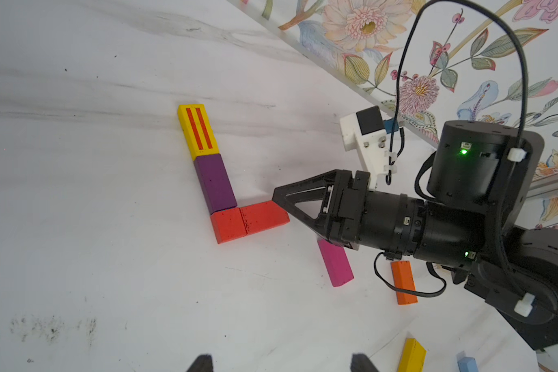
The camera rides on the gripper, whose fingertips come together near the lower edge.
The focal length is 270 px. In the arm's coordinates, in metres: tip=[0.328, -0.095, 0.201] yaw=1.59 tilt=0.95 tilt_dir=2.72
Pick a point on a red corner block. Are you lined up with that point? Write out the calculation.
Red corner block: pixel (230, 226)
Where the gripper would land if it went straight down: (176, 342)
Error right in the image: about 0.037 m
Error up in the image: about 0.106 m
Image right, in the arm's axes = (cos(yaw), sin(yaw)) = (cos(1.59), sin(1.59)) = (-0.019, 1.000)
Image up, in the arm's axes = (-sin(yaw), cos(yaw)) = (-1.000, -0.019)
Move = error right * image right + error up * image up = 0.037 * (-0.019, 1.000) + 0.106 * (-1.000, -0.019) = (-0.107, 0.035) m
Target = tip + move = (0.328, -0.095) + (-0.107, 0.035) = (0.221, -0.060) m
Length of the move = sqrt((-0.107)^2 + 0.035^2) = 0.113 m
Lined up (within 0.02 m)? 0.113 >= 0.02, so no
